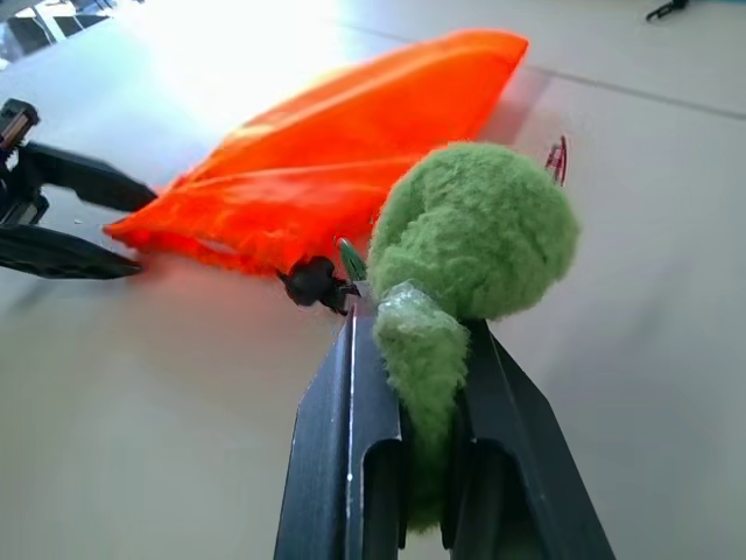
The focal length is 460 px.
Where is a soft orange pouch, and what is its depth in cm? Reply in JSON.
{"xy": [301, 180], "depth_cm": 22.3}
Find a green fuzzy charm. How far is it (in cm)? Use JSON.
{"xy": [474, 233], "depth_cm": 7.5}
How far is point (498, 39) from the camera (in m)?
0.264
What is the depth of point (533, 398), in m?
0.065
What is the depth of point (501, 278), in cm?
7.5
